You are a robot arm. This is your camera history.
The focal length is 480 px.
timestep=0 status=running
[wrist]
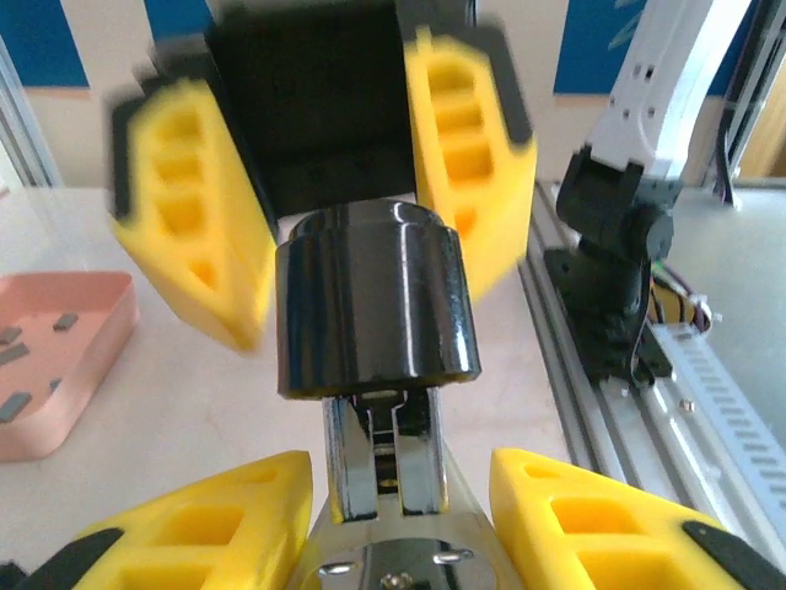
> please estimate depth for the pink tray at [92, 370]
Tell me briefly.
15 inches or so.
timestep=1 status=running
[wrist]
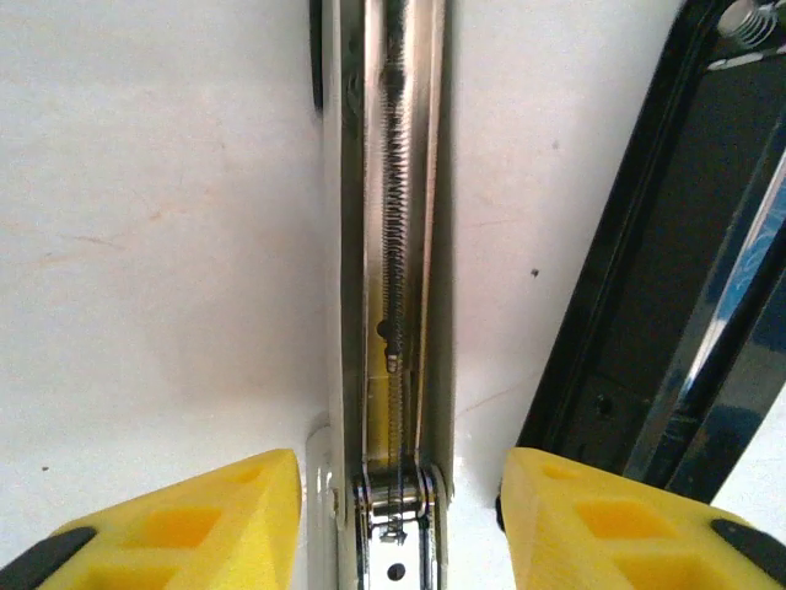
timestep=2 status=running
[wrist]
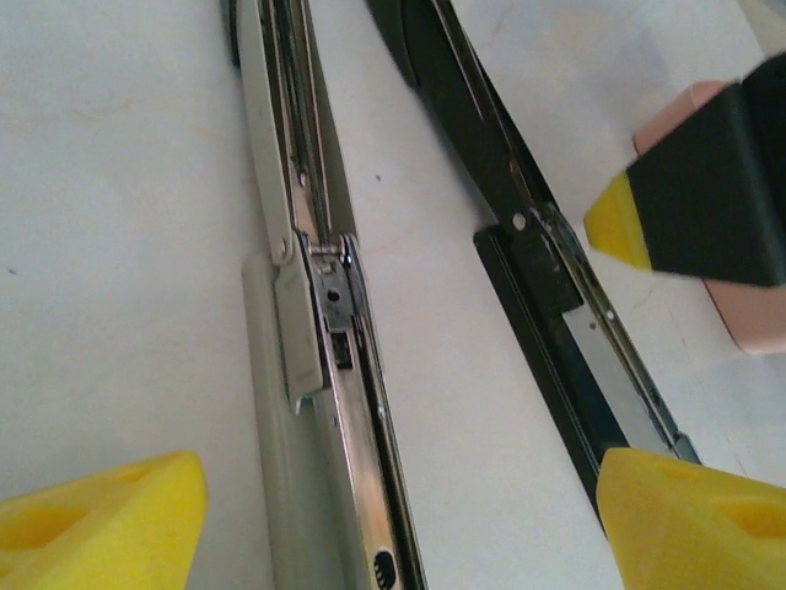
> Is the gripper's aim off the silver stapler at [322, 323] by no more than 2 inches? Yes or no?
Yes.
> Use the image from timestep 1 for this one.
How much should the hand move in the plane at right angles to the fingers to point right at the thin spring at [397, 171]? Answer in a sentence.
Move the gripper 0 inches to the left and 2 inches up.
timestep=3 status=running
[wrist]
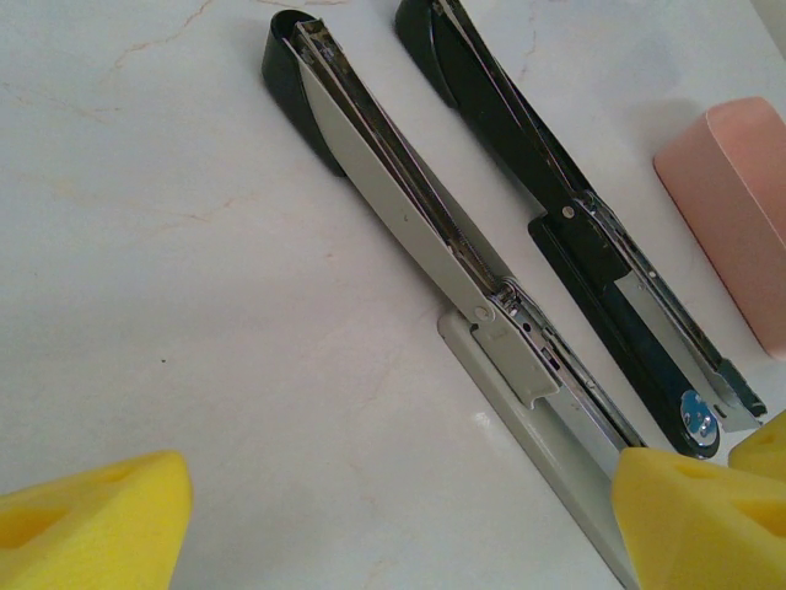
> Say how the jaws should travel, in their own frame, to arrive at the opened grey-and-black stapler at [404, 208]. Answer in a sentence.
The opened grey-and-black stapler at [404, 208] is 0 inches to the right, 1 inch up and 4 inches forward.
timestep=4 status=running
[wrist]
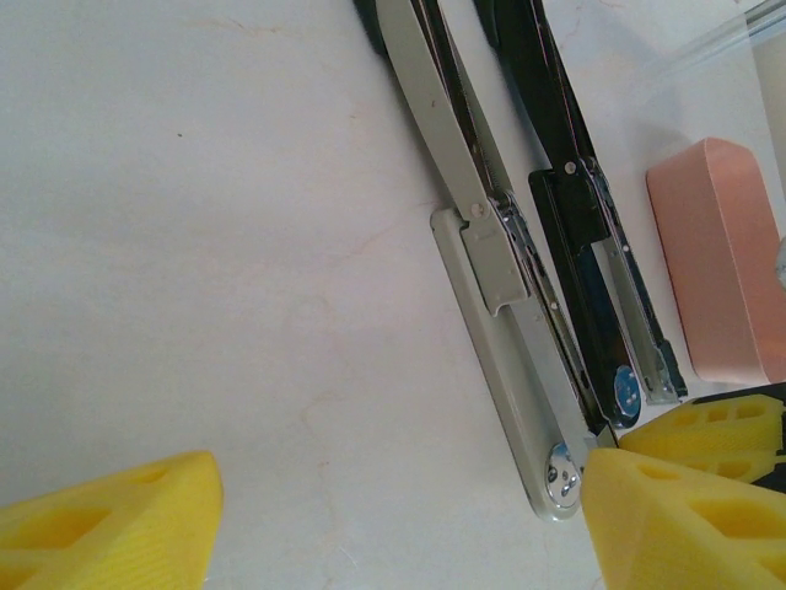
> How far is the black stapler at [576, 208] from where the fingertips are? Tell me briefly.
Something like 8 inches.
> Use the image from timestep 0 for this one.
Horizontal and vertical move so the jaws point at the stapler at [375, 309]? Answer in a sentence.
The move is 0 inches to the left and 2 inches up.
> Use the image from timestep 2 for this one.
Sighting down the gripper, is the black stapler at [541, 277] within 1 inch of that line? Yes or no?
No.
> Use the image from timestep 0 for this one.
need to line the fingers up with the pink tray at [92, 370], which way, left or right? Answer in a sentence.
I'm going with left.
